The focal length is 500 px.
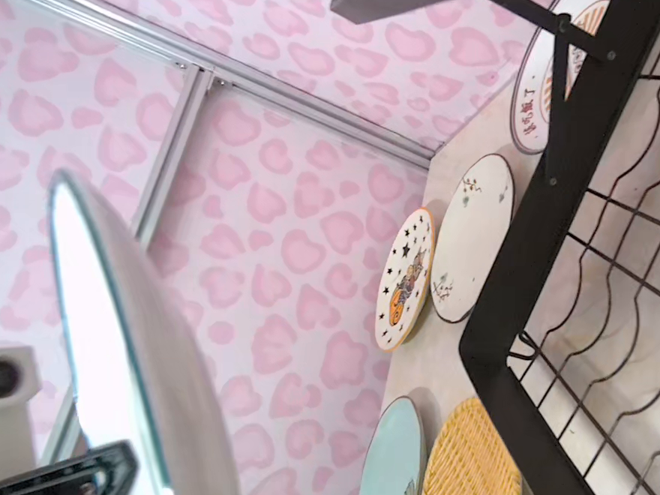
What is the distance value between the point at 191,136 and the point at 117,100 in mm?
108

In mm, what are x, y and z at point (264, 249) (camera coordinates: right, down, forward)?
(-94, 4, 884)

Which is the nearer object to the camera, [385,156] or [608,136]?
[608,136]

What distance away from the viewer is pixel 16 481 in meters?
0.292

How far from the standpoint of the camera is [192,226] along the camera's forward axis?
87.0 centimetres

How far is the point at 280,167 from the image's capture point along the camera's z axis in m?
0.916

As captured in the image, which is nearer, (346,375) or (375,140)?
(346,375)

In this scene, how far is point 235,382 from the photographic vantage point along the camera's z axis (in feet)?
2.748

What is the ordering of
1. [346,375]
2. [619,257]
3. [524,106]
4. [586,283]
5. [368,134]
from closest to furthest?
[619,257] < [586,283] < [524,106] < [346,375] < [368,134]

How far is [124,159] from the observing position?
87.0 centimetres

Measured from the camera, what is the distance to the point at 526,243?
38.2 cm

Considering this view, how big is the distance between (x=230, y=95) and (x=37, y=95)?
251 mm

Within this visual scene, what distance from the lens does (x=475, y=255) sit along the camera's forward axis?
1.929 feet

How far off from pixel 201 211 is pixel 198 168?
6.6cm

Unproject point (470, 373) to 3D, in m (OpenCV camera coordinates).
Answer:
(0.112, 0.094, 0.384)

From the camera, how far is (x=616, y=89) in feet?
1.138

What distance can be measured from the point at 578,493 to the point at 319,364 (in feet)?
2.004

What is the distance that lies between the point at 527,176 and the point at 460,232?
5.26 inches

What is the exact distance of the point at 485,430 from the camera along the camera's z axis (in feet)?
1.460

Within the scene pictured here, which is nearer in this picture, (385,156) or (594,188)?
(594,188)

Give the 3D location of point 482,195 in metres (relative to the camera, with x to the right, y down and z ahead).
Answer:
(0.192, -0.062, 0.612)

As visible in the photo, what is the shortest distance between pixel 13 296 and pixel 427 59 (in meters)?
0.633

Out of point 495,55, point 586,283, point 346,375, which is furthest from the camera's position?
point 346,375
